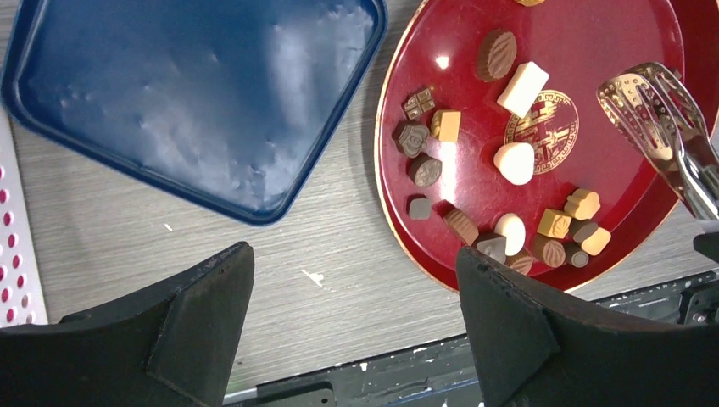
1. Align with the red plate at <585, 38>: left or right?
Right
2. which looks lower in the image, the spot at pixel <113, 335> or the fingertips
The spot at pixel <113, 335>
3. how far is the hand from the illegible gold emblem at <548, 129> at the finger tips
24.0 cm
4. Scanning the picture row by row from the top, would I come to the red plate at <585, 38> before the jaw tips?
Yes
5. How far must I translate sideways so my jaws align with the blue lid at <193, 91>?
10.9 cm left
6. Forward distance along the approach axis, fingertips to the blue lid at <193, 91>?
13.4 cm
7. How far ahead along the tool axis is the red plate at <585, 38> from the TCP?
20.3 cm
